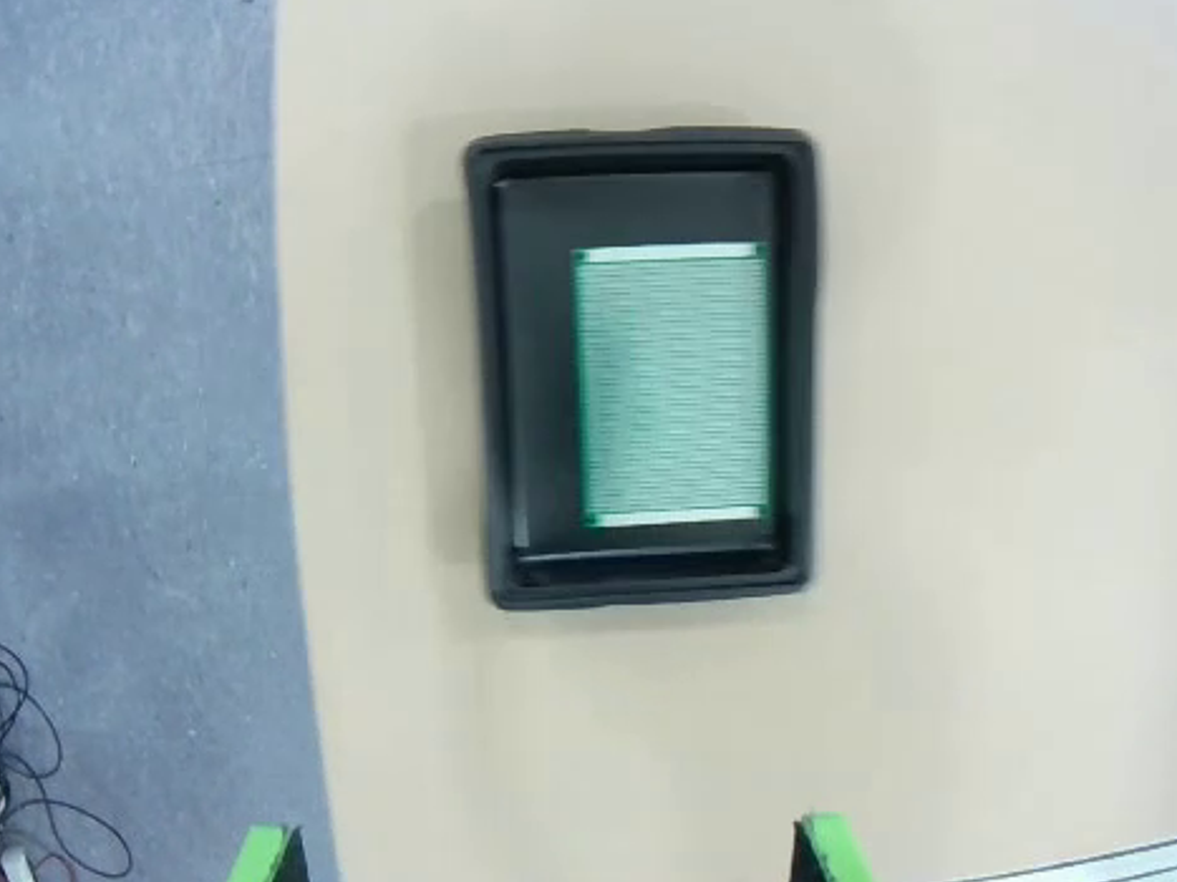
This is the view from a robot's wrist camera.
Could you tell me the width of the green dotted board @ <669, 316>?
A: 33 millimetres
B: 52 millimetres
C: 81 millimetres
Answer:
C
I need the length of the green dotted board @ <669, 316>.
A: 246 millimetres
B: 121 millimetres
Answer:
B
